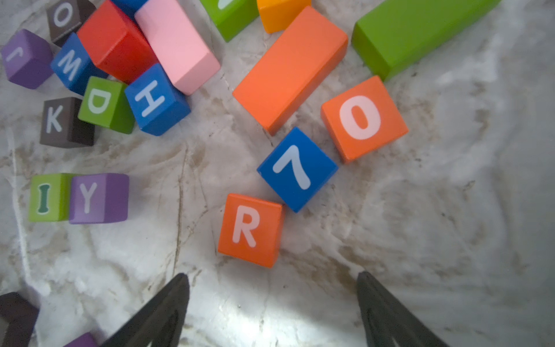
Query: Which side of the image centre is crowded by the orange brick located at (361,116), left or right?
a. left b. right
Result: b. right
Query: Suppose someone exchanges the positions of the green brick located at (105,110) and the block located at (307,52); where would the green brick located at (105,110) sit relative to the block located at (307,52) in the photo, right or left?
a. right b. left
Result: a. right
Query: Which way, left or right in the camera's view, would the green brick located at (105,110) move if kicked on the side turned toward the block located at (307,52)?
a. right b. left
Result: b. left
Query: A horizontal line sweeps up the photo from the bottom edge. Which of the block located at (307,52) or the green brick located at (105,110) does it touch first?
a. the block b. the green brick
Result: b. the green brick
